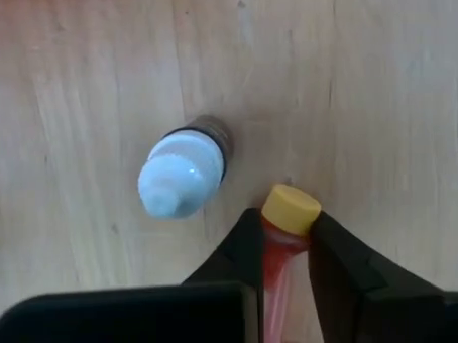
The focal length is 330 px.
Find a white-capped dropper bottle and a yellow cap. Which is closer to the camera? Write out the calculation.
White-capped dropper bottle: pixel (191, 187), depth ≈ 6.7 cm
Yellow cap: pixel (290, 208), depth ≈ 8.9 cm
Depths: 6.7 < 8.9
Closer: white-capped dropper bottle
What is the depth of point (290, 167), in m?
0.10
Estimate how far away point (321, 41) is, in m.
0.09
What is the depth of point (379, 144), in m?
0.09
